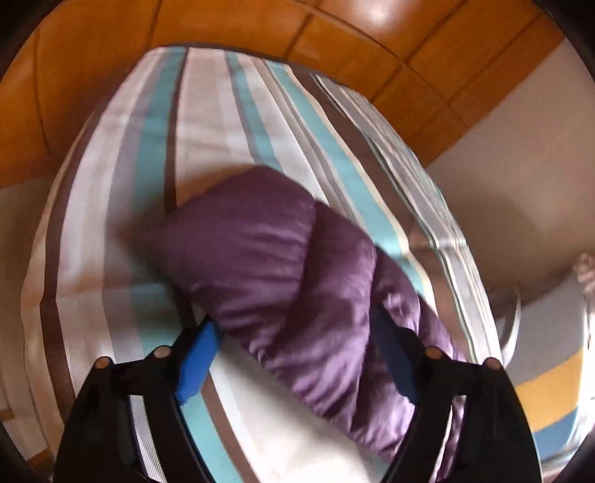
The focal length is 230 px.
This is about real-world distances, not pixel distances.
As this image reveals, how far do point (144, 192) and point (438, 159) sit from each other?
1.558 meters

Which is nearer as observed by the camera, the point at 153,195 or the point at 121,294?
the point at 121,294

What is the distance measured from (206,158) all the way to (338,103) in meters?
0.269

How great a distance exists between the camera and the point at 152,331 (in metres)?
0.077

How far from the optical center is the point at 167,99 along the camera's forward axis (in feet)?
0.478

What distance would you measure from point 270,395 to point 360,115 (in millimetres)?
385

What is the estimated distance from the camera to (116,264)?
80 millimetres

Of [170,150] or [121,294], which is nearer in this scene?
[121,294]

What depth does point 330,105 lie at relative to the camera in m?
0.281

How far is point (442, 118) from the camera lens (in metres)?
0.821

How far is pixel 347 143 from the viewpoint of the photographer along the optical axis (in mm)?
234

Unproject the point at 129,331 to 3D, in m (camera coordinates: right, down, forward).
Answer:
(-0.069, 0.034, 0.071)

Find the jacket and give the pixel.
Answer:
[283, 268]

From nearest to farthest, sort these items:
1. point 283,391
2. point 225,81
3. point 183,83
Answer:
point 283,391 < point 183,83 < point 225,81

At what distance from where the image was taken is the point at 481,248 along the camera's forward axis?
38.58 inches

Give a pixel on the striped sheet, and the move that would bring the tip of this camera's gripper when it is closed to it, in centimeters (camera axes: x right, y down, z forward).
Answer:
(123, 208), offset (-9.0, -5.6, -3.8)

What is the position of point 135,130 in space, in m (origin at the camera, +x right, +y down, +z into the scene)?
(-0.115, -0.084, 0.117)

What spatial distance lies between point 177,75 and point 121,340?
0.255 metres

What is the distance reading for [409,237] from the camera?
0.198 m
